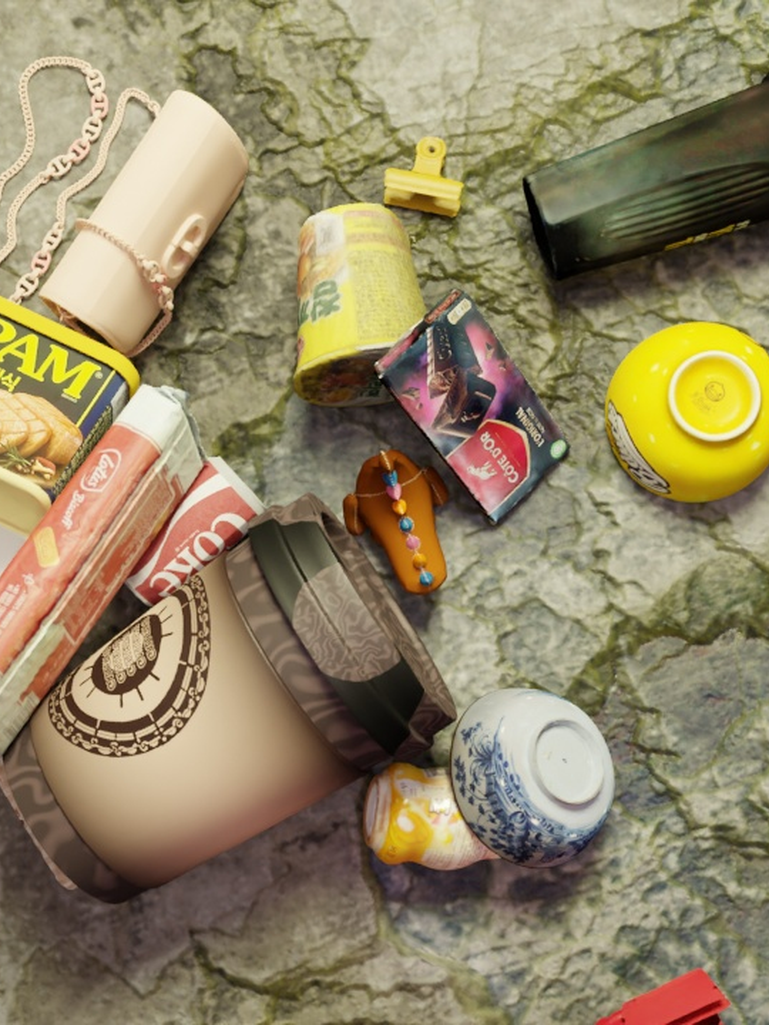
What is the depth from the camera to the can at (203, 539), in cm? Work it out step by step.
Edges: (240, 479), (141, 602)
Physical span parallel to the image plane: about 10.2 cm
Span in the image = sqrt((240 - 141)^2 + (602 - 479)^2) = 158 px
Focal length: about 1310 px
Distance from the camera = focal length * physical span / span in the image = 1310 * 10.2 / 158 = 84.6 cm
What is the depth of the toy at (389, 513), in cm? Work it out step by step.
Edges: (405, 454), (406, 590)
Physical span parallel to the image plane: about 8.5 cm
Span in the image = sqrt((406 - 405)^2 + (590 - 454)^2) = 136 px
Distance from the camera = focal length * physical span / span in the image = 1310 * 8.5 / 136 = 81.9 cm
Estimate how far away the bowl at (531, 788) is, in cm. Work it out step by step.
Edges: (531, 688), (531, 866)
Physical span parallel to the image plane: about 10.9 cm
Span in the image = 866 - 688 = 178 px
Distance from the camera = focal length * physical span / span in the image = 1310 * 10.9 / 178 = 80.2 cm
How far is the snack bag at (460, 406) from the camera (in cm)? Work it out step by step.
Edges: (414, 325), (536, 485)
Physical span parallel to the image plane: about 12.5 cm
Span in the image = sqrt((536 - 414)^2 + (485 - 325)^2) = 201 px
Distance from the camera = focal length * physical span / span in the image = 1310 * 12.5 / 201 = 81.5 cm
